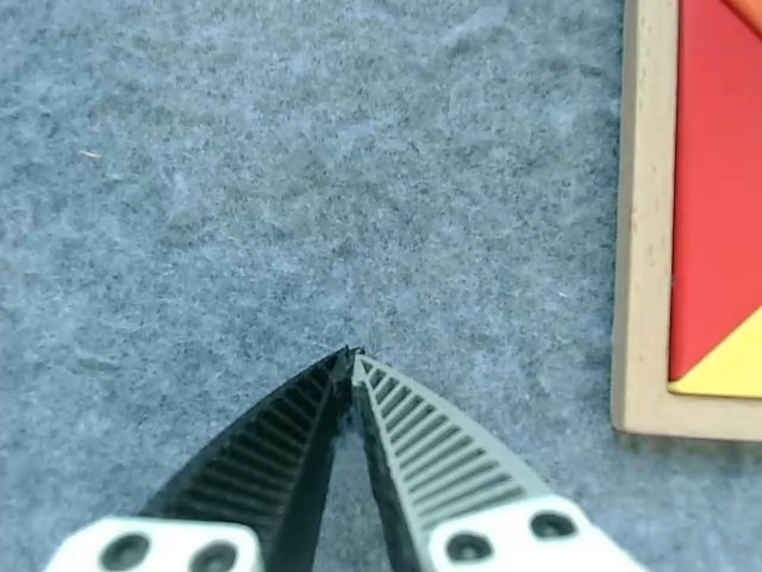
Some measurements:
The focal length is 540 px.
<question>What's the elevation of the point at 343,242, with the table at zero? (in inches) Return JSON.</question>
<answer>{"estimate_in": 0.0}</answer>
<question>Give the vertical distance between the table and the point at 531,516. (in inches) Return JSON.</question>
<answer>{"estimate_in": 2.2}</answer>
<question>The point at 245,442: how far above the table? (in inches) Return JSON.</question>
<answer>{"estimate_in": 1.4}</answer>
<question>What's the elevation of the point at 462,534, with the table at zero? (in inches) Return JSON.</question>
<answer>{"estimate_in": 2.3}</answer>
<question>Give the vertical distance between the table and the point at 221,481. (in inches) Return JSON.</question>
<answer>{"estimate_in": 1.8}</answer>
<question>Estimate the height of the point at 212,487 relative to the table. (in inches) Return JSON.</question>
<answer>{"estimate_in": 1.9}</answer>
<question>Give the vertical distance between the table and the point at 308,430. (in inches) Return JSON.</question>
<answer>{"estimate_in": 1.2}</answer>
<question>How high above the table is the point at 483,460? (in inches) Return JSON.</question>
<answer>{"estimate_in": 1.6}</answer>
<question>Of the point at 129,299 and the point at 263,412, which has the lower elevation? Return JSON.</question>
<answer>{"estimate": "point at 129,299"}</answer>
